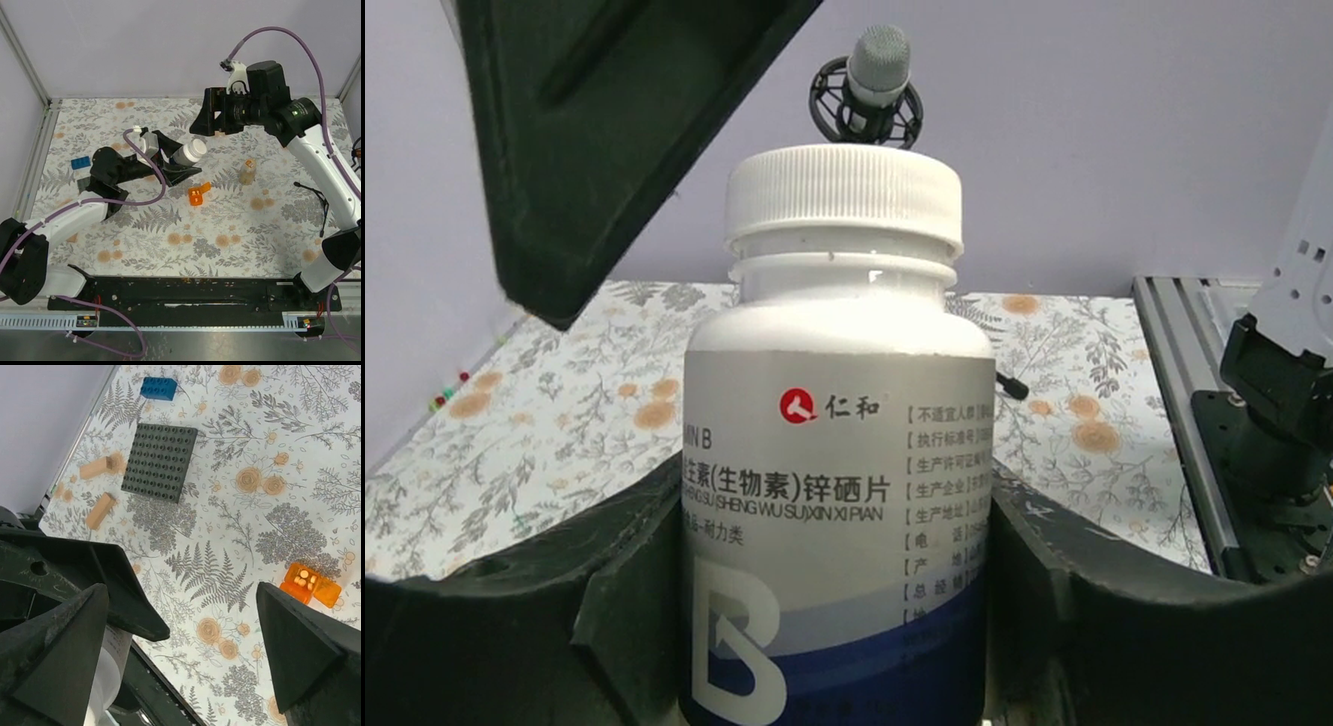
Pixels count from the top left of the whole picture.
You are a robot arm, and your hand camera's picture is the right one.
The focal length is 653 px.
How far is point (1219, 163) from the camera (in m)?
0.671
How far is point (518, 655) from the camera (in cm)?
5.5
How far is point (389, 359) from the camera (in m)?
0.635
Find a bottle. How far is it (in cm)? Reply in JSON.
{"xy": [839, 455], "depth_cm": 8.4}
